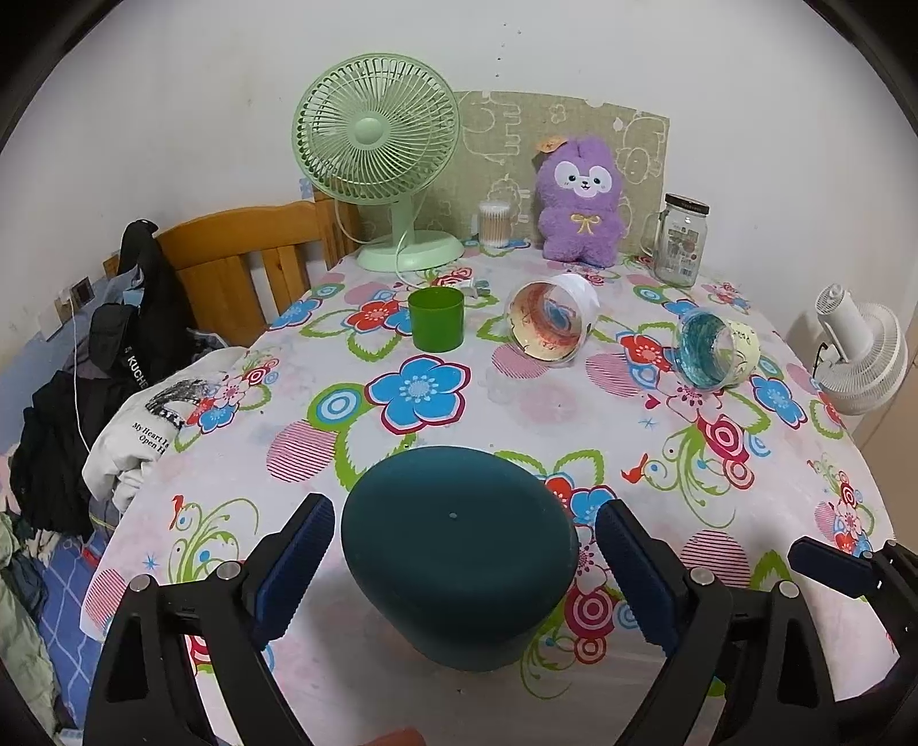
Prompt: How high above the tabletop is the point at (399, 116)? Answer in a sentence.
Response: It's 225 millimetres up.

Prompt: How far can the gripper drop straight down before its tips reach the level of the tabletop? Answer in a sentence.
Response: The tips are 69 millimetres up.

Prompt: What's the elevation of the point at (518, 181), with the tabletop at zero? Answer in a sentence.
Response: Its height is 114 millimetres.

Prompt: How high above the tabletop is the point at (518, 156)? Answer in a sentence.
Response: Its height is 161 millimetres.

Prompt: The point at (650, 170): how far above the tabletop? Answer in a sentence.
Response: Its height is 169 millimetres.

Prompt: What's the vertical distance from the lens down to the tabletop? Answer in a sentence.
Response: The camera is at 182 millimetres.

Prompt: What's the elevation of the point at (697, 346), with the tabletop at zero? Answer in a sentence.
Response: It's 21 millimetres up.

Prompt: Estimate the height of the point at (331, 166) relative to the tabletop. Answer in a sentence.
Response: Its height is 171 millimetres.

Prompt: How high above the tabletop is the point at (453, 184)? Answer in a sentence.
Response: Its height is 105 millimetres.

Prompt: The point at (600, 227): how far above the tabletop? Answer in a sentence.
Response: It's 65 millimetres up.

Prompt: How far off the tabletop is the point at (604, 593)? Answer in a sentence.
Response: Its height is 0 millimetres.

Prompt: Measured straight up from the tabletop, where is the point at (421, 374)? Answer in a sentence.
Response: Its height is 0 millimetres.

